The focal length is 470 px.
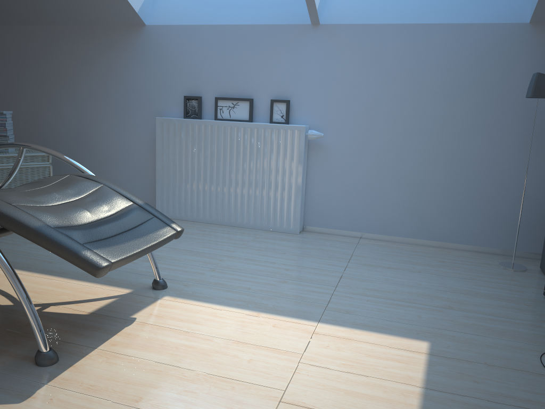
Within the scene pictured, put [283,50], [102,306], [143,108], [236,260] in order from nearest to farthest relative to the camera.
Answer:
[102,306]
[236,260]
[283,50]
[143,108]

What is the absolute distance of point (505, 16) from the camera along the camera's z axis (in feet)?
9.82

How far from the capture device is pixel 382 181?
11.1 ft

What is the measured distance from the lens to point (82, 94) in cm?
398

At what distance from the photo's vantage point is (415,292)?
8.10 ft

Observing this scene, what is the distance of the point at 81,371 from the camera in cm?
160

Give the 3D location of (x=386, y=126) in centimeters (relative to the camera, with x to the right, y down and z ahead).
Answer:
(80, -55, 330)

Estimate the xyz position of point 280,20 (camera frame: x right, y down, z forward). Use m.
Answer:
(0.06, -1.33, 3.40)

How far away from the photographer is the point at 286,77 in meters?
3.45

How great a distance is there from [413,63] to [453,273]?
141 centimetres

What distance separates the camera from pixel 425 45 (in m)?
3.14

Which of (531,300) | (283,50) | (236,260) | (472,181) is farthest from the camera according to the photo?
(283,50)

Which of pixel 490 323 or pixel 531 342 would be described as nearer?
pixel 531 342

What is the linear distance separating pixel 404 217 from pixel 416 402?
199cm

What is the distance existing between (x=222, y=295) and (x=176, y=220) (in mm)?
1580

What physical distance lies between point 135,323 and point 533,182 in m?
2.62

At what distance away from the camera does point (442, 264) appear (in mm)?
2956

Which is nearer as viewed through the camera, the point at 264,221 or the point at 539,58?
the point at 539,58

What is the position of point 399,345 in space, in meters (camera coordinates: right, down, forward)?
(0.51, 0.56, 1.89)

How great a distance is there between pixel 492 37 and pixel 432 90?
0.47 metres

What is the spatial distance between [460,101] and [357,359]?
6.82 ft

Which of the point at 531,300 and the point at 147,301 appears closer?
the point at 147,301

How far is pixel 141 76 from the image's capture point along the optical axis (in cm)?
379
